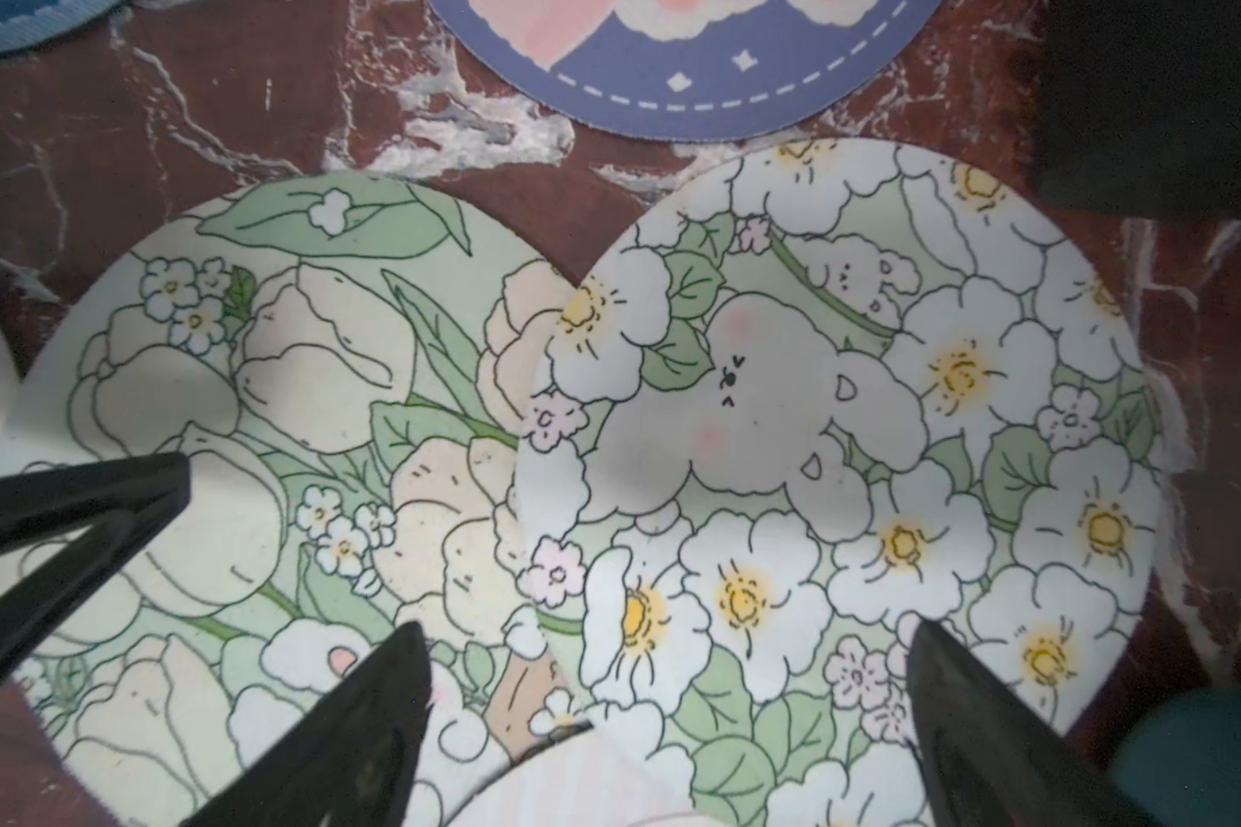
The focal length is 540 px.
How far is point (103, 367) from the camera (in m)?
0.15
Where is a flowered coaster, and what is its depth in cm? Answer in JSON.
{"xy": [840, 444], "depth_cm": 15.1}
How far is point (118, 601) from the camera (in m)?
0.15
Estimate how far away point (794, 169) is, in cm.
15.2
